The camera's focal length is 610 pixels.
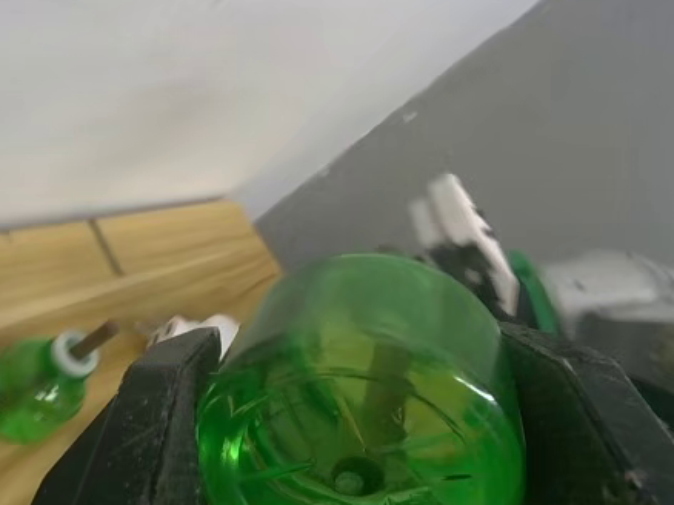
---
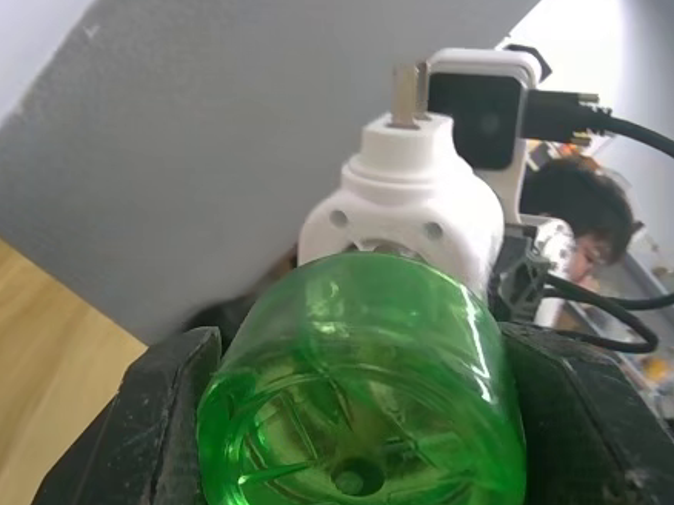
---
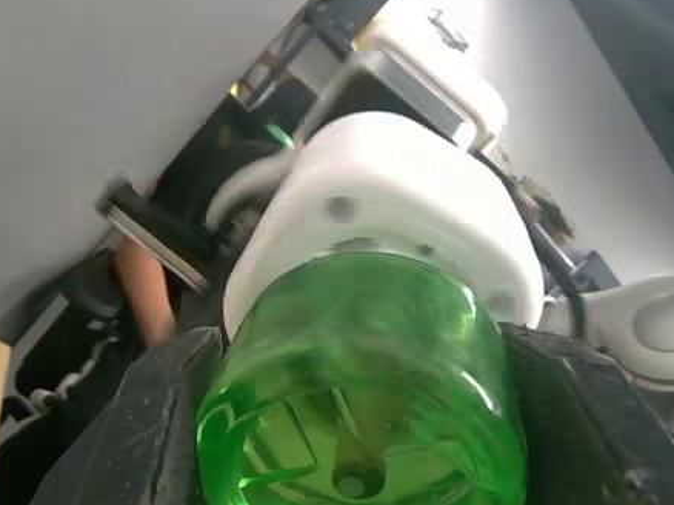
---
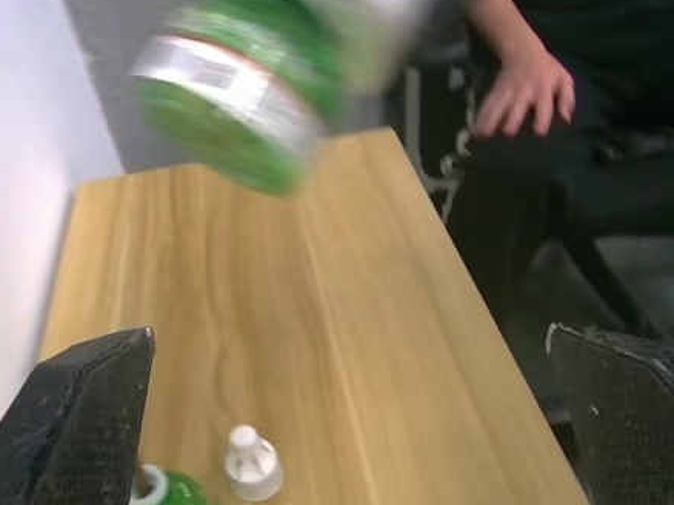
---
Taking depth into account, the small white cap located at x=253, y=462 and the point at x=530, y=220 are 71.1 cm apart.
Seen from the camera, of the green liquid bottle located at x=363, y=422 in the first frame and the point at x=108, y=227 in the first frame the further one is the point at x=108, y=227 in the first frame.
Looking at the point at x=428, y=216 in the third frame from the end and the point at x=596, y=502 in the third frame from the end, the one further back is the point at x=428, y=216 in the third frame from the end.
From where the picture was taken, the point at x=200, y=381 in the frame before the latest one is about 8.3 cm away.
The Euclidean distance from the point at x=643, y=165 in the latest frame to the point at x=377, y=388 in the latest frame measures 73.5 cm.
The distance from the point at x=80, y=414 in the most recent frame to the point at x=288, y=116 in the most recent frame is 9.2 cm.
